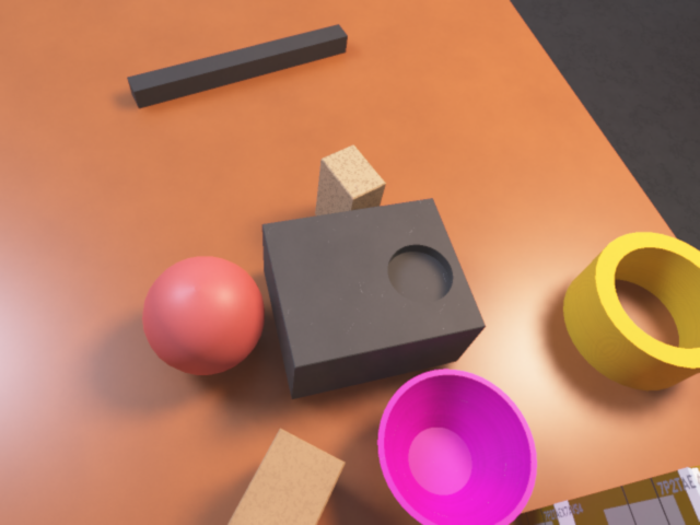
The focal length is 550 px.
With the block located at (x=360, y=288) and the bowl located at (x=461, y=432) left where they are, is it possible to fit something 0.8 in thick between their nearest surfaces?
nope

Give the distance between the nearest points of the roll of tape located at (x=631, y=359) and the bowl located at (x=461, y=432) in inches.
approximately 3.5 in

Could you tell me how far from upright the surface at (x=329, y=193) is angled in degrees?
approximately 0°

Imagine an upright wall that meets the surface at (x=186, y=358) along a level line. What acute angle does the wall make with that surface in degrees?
approximately 21°

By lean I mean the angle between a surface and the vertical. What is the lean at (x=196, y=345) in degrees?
approximately 39°

